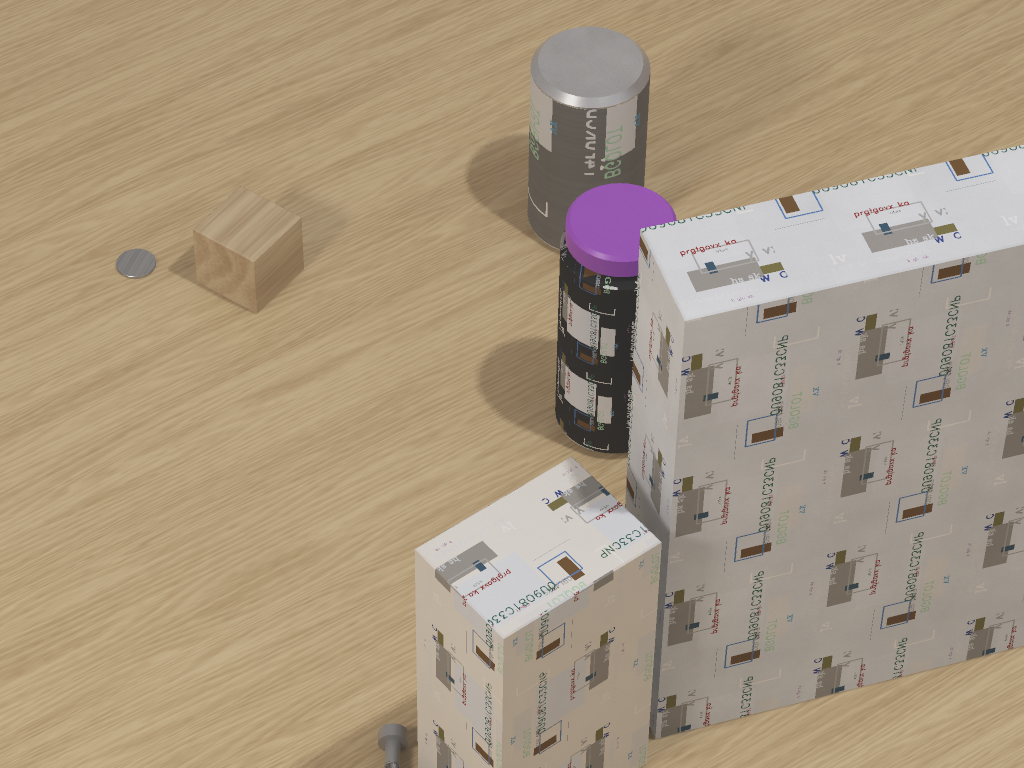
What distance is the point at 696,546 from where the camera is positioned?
1.616m

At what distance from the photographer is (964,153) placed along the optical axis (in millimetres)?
2011

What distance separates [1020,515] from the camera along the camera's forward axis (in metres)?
1.679

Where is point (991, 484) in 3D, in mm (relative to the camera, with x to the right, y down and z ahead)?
(232, 49, 1653)

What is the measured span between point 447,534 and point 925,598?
268 millimetres

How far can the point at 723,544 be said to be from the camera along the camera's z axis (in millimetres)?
1621

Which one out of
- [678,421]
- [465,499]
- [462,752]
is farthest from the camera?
[465,499]

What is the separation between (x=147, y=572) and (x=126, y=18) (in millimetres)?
436

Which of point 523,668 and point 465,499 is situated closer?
point 523,668

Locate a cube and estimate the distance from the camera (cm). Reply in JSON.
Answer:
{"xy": [248, 249], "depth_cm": 189.1}

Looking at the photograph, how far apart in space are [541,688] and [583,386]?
259 mm

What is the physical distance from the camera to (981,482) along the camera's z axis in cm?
165.0

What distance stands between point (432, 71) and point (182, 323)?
0.820 feet

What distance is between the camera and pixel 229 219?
1.907 m

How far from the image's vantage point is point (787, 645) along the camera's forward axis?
1.698 metres

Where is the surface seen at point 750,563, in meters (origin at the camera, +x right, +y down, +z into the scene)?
(0.114, 0.086, 1.639)

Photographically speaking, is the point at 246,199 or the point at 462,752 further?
the point at 246,199

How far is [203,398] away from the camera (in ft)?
6.150

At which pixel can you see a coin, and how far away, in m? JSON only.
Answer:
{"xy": [136, 263], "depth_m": 1.940}
